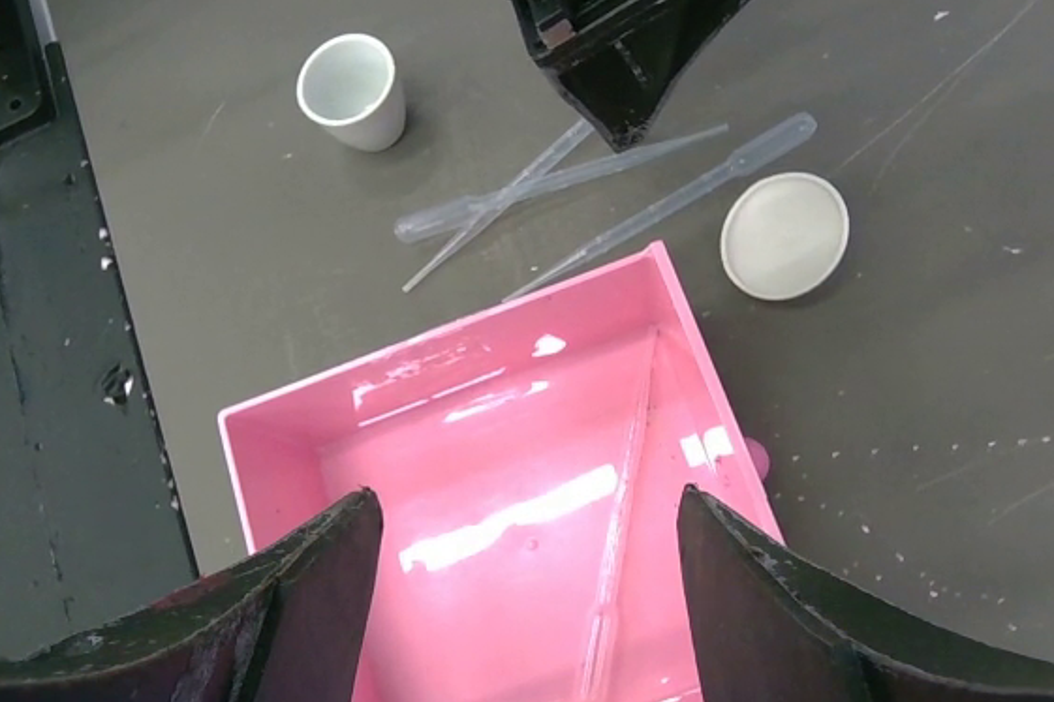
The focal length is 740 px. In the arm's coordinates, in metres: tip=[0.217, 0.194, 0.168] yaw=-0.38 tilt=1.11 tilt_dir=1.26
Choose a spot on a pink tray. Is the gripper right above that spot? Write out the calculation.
Pink tray: pixel (528, 438)
Going straight down, the gripper lands at: (588, 549)
Offset right in the picture ≈ -0.025 m
Offset up in the picture ≈ 0.046 m
Picture right, in the arm's axes = (cos(yaw), sin(yaw)) = (cos(-0.38), sin(-0.38)) = (0.929, -0.371)
Picture up, in the arm's axes = (-sin(yaw), cos(yaw)) = (0.371, 0.929)
Move = offset right · picture right + offset up · picture up = -0.025 · (0.929, -0.371) + 0.046 · (0.371, 0.929) = (-0.006, 0.052) m
Target = tip + move = (0.217, 0.194) + (-0.006, 0.052) = (0.211, 0.246) m
Length of the move = √((-0.006)² + 0.052²) = 0.052 m
Lined up (within 0.02 m)? 0.052 ≥ 0.02, so no
